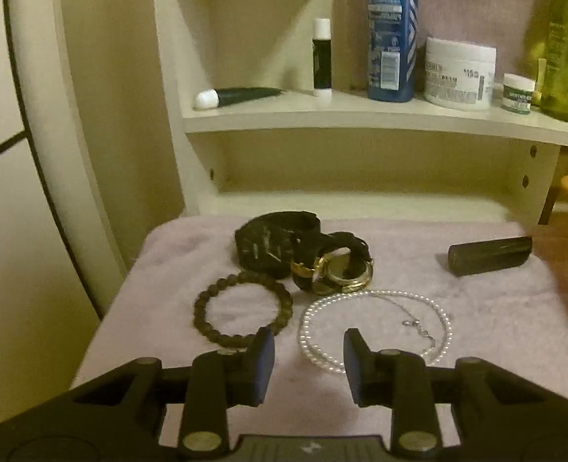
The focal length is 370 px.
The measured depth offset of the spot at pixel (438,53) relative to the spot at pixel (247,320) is four centimetres.
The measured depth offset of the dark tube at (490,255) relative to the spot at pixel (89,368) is five centimetres.
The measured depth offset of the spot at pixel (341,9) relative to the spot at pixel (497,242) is five centimetres.
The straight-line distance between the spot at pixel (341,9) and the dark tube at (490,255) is twenty-five centimetres.
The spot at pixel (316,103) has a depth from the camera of twenty-eight centimetres.
